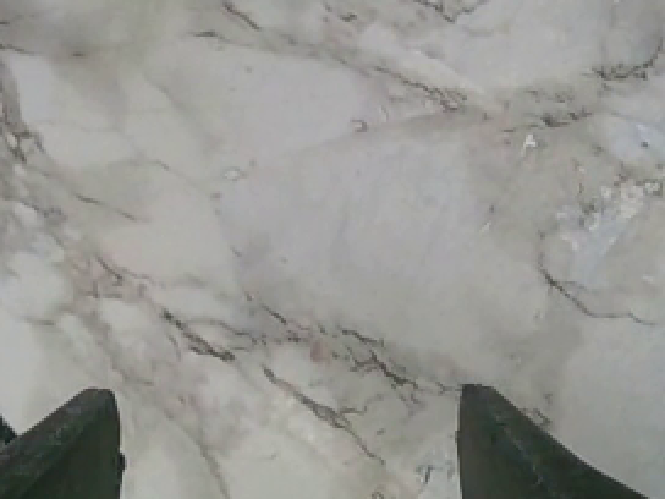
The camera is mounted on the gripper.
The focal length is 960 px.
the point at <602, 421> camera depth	243 millimeters
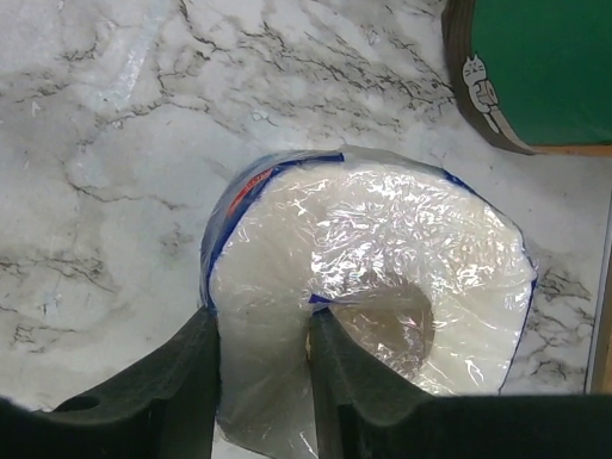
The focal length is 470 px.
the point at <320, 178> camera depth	130 millimeters
